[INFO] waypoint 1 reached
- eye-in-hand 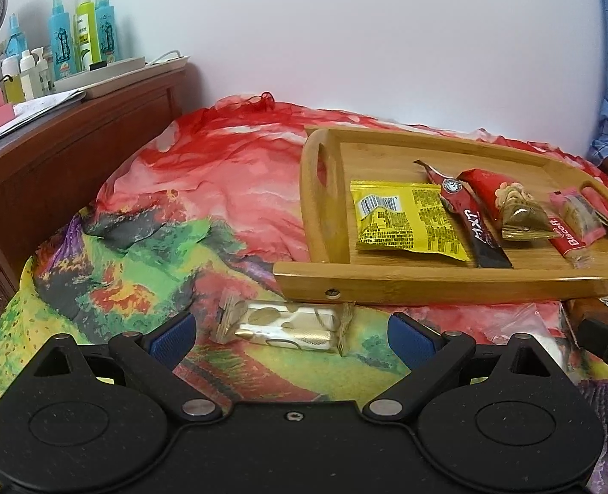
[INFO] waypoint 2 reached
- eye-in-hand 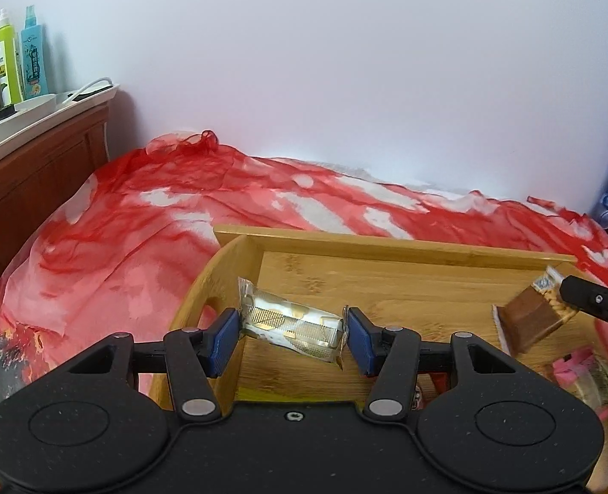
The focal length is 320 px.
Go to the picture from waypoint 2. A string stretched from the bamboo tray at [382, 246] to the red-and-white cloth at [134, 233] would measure 24.0 centimetres.
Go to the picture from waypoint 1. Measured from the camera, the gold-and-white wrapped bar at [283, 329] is 16.0 centimetres away.
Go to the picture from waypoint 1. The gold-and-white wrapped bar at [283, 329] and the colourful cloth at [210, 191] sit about 15.9 centimetres from each other.
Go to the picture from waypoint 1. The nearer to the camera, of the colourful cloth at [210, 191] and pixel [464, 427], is pixel [464, 427].
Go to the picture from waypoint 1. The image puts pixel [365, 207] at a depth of 22.9 centimetres.
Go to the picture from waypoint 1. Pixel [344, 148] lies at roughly 35.1 centimetres from the camera.
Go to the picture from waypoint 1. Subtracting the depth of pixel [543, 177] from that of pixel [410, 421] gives -26.6 centimetres.
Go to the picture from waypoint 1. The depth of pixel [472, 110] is 55.6 centimetres.
